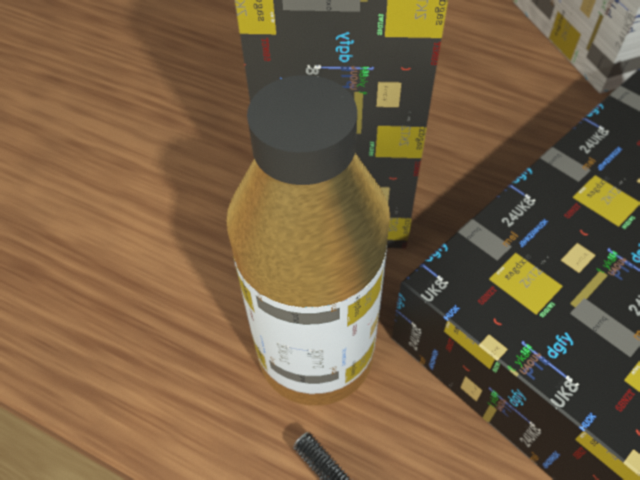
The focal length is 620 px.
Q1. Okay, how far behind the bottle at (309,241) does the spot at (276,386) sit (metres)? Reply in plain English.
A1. 0.090 m.

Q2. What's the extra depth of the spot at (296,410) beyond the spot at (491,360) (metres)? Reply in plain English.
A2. Depth difference is 0.041 m.

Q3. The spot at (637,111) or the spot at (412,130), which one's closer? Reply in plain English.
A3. The closer one is the spot at (412,130).

